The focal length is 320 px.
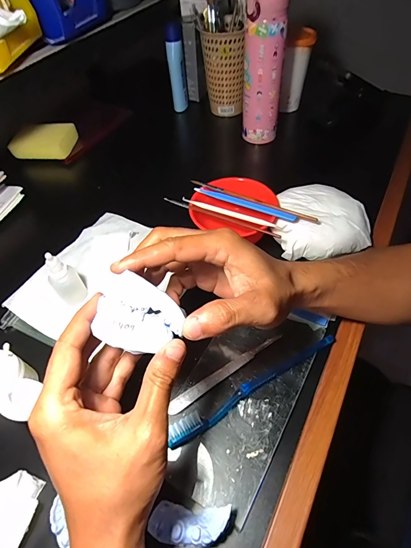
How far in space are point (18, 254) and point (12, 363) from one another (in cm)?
33.8

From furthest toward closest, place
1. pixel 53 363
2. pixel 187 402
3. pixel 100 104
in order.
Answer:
pixel 100 104
pixel 187 402
pixel 53 363

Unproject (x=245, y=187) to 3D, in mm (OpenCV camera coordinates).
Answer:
(54, -117, 432)

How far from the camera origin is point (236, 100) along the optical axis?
62.0 centimetres

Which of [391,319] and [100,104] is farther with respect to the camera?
[100,104]

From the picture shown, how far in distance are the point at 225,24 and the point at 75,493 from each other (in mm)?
731

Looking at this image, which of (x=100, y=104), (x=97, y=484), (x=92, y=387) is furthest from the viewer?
(x=100, y=104)

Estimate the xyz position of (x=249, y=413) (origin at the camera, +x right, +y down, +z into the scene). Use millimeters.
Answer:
(41, 130, 299)

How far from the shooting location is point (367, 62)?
3.450 feet

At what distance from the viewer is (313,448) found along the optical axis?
0.910ft

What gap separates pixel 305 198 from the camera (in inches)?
16.50

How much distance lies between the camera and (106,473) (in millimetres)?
184

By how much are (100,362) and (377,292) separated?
259mm

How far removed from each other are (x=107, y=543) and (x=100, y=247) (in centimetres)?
32.4

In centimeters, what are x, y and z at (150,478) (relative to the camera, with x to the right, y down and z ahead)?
(-3.3, 12.1, 18.9)

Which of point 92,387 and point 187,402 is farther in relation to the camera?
point 187,402

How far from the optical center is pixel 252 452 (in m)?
0.278

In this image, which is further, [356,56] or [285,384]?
[356,56]

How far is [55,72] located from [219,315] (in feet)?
2.215

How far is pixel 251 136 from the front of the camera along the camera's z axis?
0.576m

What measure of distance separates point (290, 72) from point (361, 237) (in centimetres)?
36.9

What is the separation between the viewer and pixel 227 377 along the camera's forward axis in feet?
1.051

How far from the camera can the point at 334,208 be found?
403 mm
